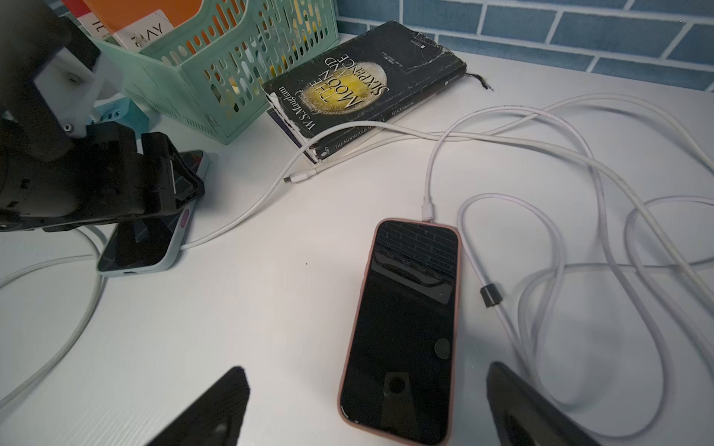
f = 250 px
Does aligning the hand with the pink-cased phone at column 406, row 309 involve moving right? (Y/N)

Y

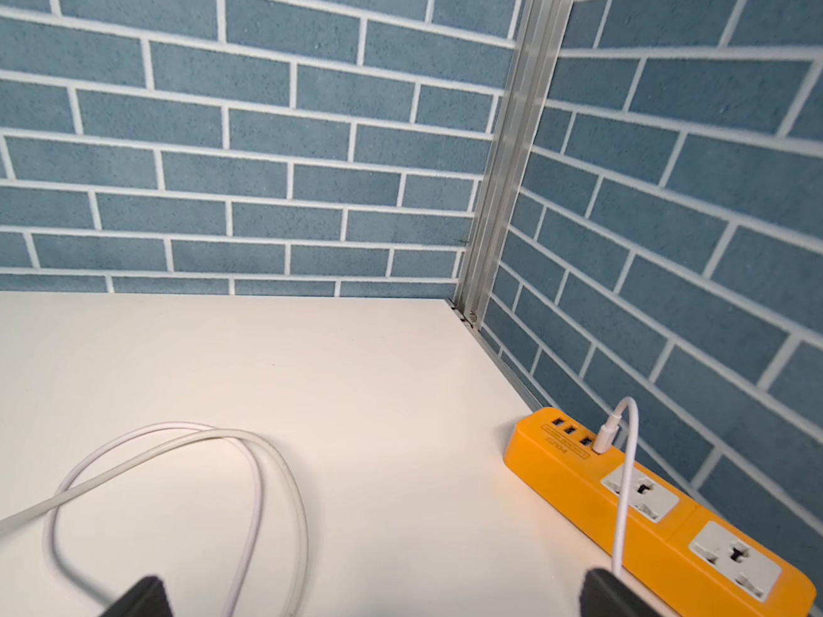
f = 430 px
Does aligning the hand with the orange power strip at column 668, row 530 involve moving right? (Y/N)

Y

